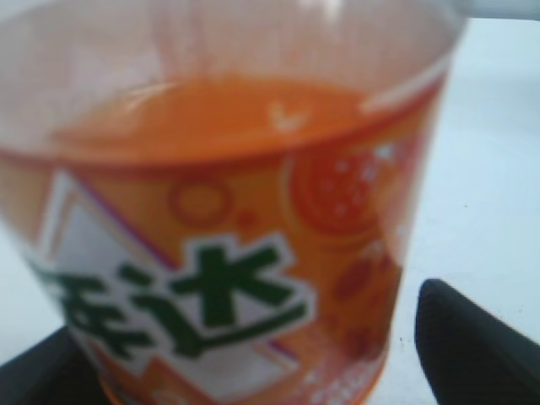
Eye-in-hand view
What's the range from the camera to the spot at column 498, row 232?
=> 0.249 meters.
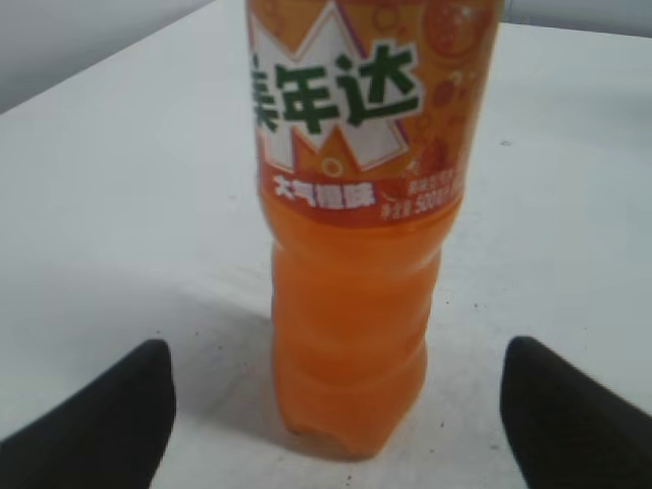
What's the range from the camera to the spot at column 237, row 162?
=> 0.354 meters.
